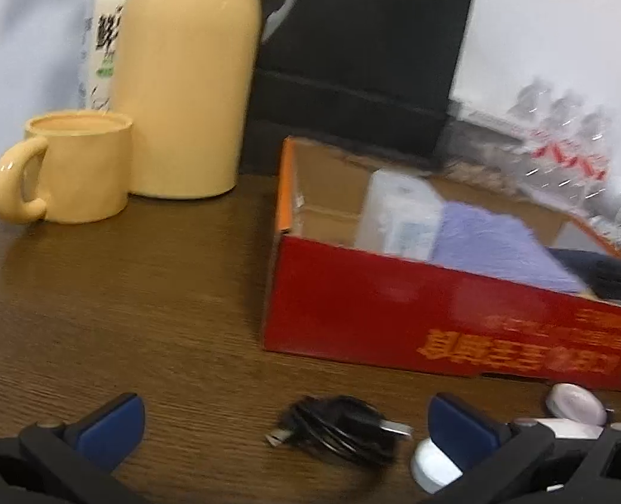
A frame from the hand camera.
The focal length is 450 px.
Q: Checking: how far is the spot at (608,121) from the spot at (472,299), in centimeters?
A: 58.9 cm.
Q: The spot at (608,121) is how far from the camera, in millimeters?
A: 584 mm.
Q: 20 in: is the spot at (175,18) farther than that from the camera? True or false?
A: False.
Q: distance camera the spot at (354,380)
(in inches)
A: 9.2 in.
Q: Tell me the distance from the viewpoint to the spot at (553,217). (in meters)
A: 0.454 m.
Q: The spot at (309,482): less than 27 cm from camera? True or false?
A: True.
